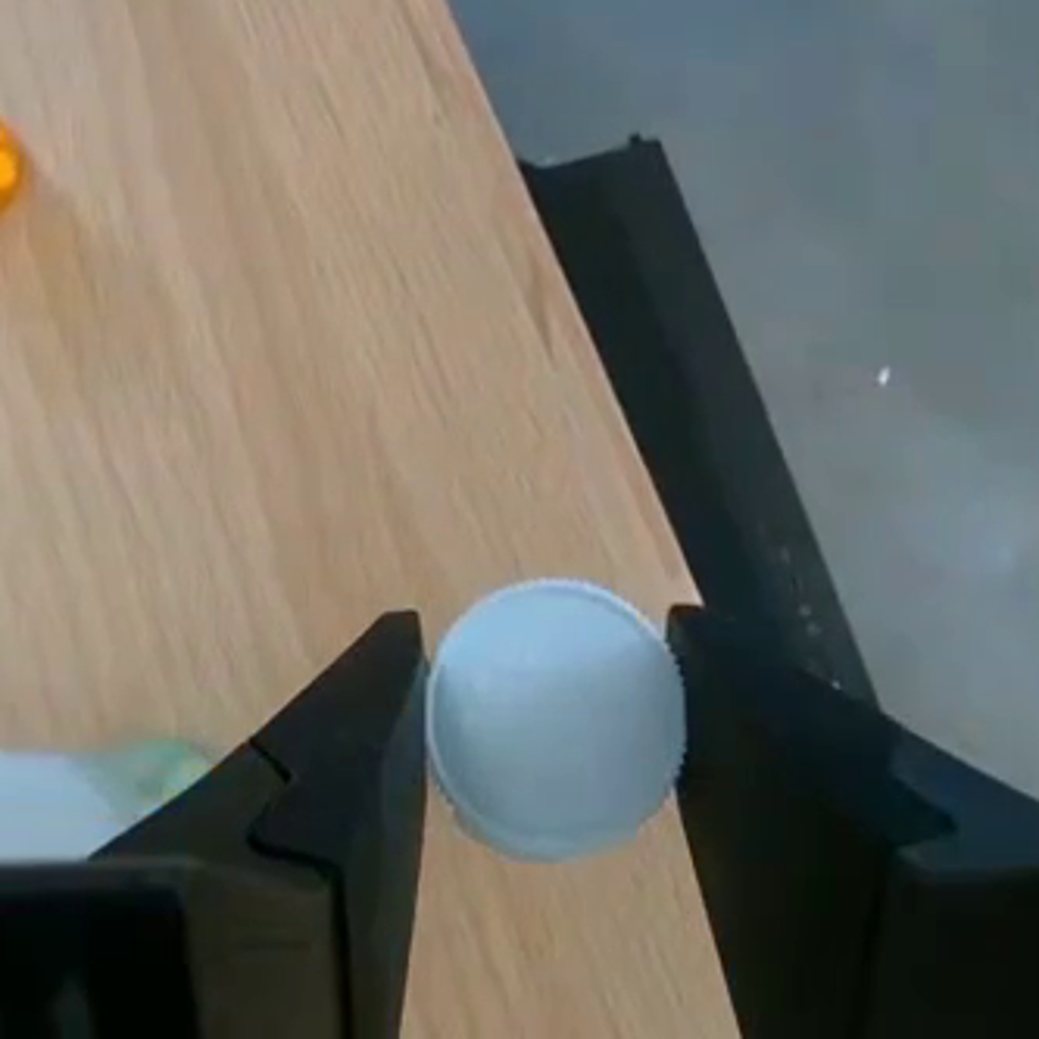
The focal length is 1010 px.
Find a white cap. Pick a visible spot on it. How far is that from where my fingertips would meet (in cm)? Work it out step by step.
Where the fingertips would meet: pixel (554, 649), depth ≈ 10.9 cm
White cap: pixel (556, 694), depth ≈ 9.6 cm
Forward = object depth - fingertip depth = 9.6 - 10.9 = -1.3 cm
Right of the fingertips ≈ -0.1 cm
Down from the fingertips ≈ 0.2 cm
Total distance = √(forward² + right² + down²) = √((-1.3)² + (-0.1)² + 0.2²) = 1.3 cm
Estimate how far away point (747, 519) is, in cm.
68.4
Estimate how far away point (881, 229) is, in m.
1.267
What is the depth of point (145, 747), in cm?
16.0
